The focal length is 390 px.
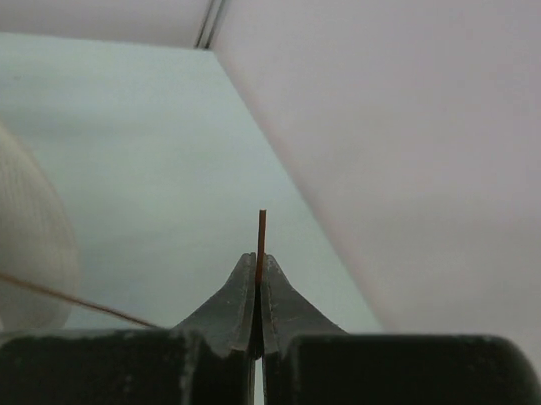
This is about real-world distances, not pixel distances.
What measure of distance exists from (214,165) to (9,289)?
0.431m

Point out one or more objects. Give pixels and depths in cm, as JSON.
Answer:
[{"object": "spool", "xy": [8, 216], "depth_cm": 19.7}]

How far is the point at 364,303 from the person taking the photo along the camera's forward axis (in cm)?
59.0

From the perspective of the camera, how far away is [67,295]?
21.6 centimetres

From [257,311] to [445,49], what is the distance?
0.473 metres

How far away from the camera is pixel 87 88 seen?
0.608 m

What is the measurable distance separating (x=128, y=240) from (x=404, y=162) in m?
0.371

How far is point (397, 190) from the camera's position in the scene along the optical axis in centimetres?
53.7

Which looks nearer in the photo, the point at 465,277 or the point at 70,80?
the point at 465,277

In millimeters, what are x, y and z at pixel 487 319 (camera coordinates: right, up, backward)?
(261, -141, -466)

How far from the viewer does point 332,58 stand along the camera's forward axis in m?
0.594

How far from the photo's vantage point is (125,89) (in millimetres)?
642

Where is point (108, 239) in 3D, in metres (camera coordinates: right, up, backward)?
(-0.198, -0.045, -0.471)

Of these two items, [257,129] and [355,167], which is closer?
[355,167]

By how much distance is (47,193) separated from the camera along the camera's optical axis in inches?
7.65

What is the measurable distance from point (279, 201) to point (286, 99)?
0.180 m

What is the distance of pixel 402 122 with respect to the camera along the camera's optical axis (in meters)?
0.519

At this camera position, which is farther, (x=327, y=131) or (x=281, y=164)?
(x=281, y=164)
